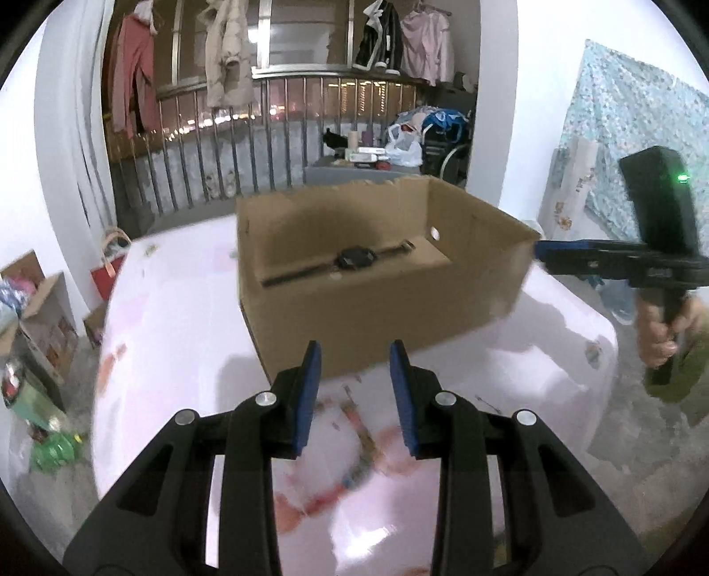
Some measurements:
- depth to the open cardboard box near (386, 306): 209 mm.
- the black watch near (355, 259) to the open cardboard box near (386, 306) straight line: 189 mm.
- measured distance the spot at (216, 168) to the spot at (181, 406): 2255 mm.
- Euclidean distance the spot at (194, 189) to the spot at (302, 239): 2137 mm.
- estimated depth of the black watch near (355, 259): 389 mm.
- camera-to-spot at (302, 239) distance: 389 mm.
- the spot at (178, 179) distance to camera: 1814 mm.
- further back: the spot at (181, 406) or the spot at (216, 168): The spot at (216, 168).
